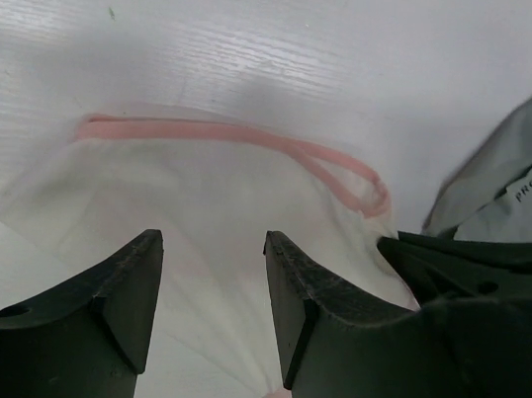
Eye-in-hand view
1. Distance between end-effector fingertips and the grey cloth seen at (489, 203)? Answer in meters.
0.267
